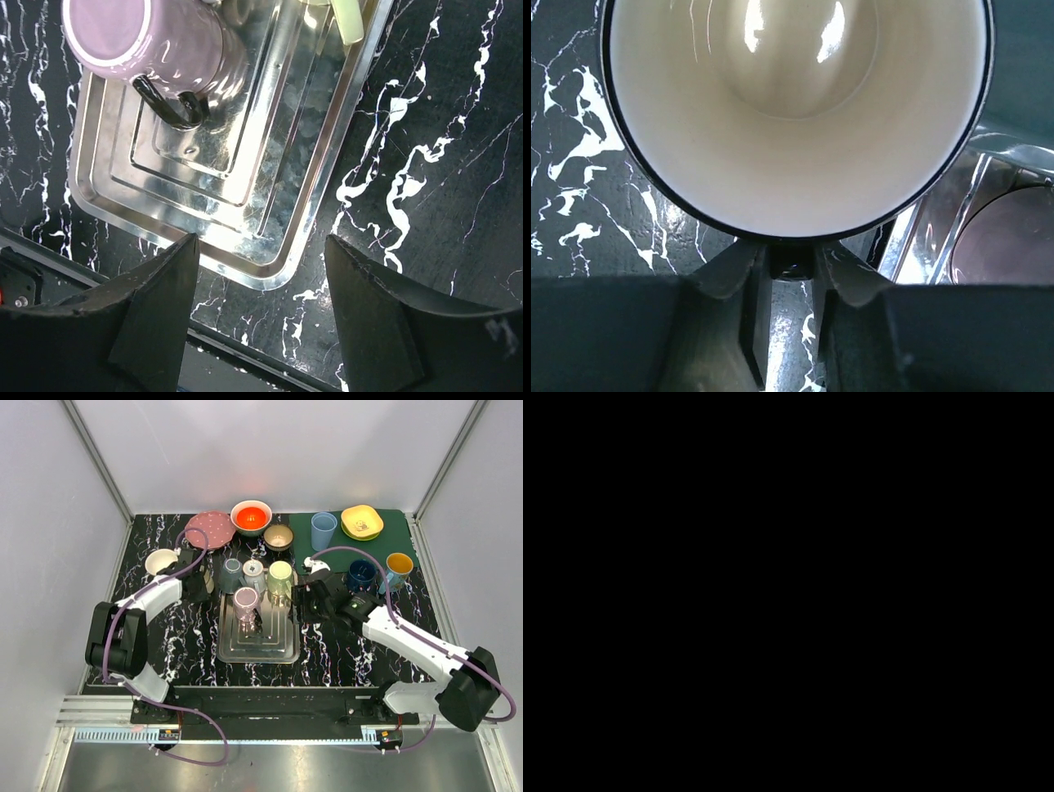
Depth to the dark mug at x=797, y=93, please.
Depth: 5.8in.

